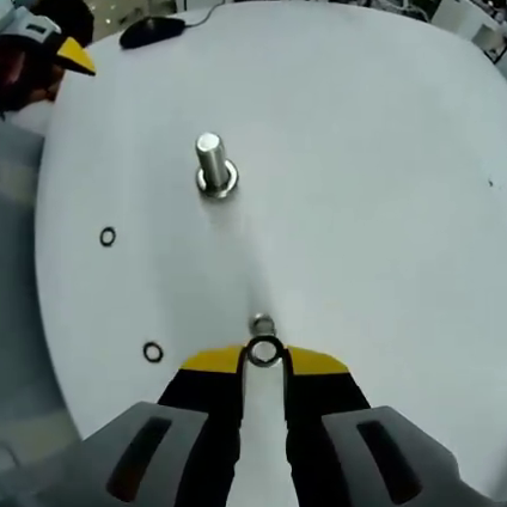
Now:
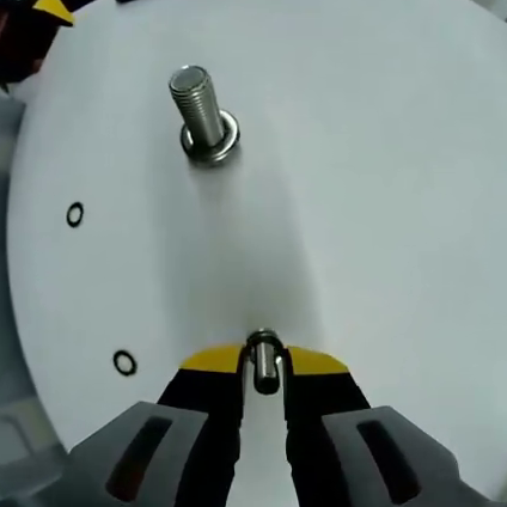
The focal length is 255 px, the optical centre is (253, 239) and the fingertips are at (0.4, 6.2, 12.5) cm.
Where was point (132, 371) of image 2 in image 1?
[159, 358]
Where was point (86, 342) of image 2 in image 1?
[118, 339]
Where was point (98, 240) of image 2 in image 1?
[125, 259]
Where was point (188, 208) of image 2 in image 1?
[201, 232]
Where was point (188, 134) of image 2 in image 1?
[201, 176]
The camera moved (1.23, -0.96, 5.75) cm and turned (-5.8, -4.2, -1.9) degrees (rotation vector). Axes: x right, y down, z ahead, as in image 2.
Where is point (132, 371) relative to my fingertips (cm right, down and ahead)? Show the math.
Same point in image 1: (159, 358)
Lens distortion: too large to triangulate
Depth by eye ≈ 13.5 cm
Right of the camera ≈ -7.8 cm
Down from the camera ≈ 8.5 cm
Offset = (right, down, depth) - fingertips = (-7.8, 8.5, 13.5) - (0.4, 6.2, 12.5) = (-8.2, 2.3, 1.0) cm
If I closed now, would that point be between the fingertips? no
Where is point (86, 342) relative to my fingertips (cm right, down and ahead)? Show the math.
Same point in image 1: (118, 339)
Lens distortion: too large to triangulate
Depth by eye ≈ 13.8 cm
Right of the camera ≈ -11.6 cm
Down from the camera ≈ 7.2 cm
Offset = (right, down, depth) - fingertips = (-11.6, 7.2, 13.8) - (0.4, 6.2, 12.5) = (-12.0, 1.0, 1.3) cm
If I closed now, would that point be between the fingertips? no
